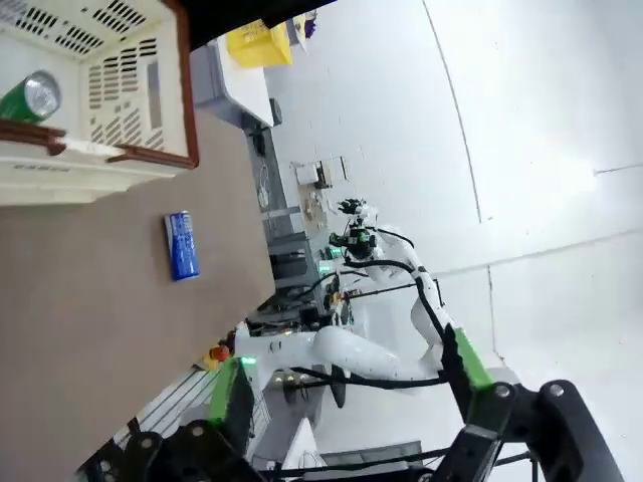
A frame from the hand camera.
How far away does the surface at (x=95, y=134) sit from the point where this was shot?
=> 1.5 feet
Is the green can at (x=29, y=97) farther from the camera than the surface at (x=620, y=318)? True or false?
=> False
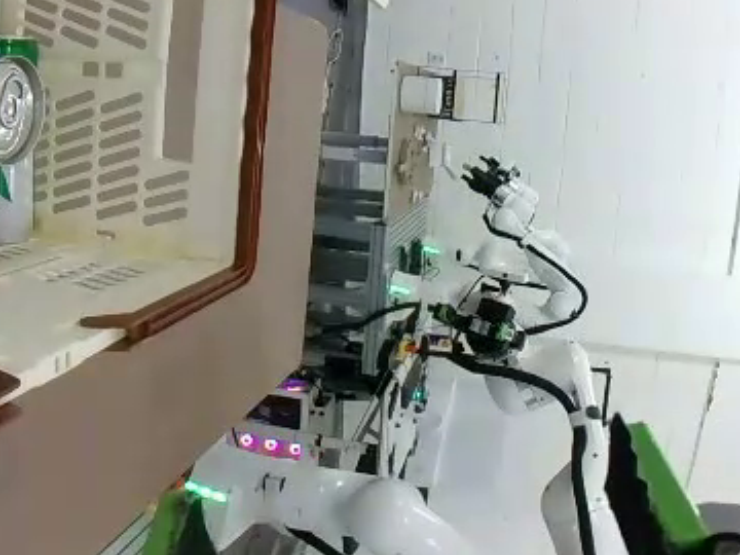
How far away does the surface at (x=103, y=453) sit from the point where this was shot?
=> 2.3 feet
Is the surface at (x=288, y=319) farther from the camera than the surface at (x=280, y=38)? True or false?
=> True
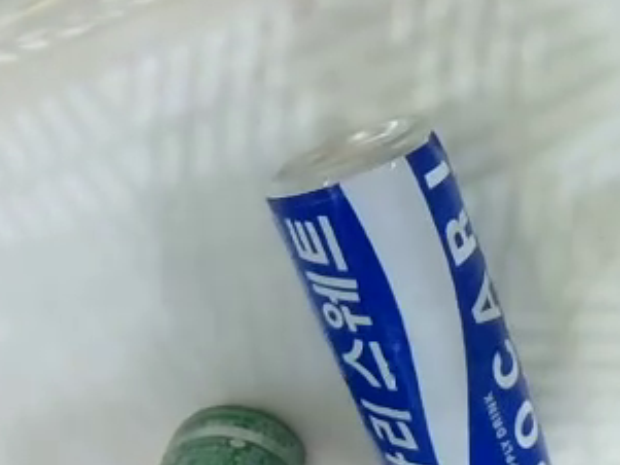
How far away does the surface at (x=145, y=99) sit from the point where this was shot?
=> 0.8 feet
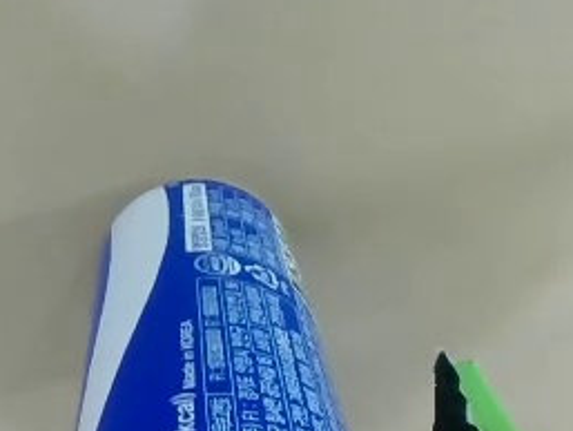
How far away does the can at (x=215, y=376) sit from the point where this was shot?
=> 0.4 feet
